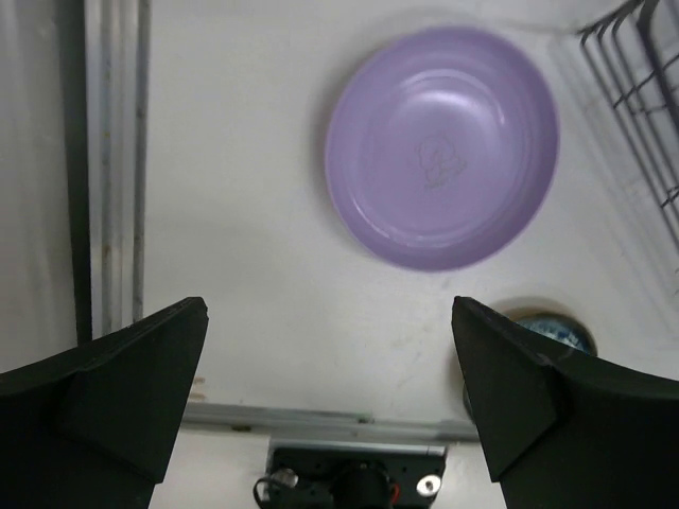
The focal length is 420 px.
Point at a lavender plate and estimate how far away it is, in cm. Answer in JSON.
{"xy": [441, 145], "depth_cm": 35.5}
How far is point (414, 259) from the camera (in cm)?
37.0
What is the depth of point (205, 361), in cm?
40.3
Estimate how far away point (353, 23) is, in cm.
31.8
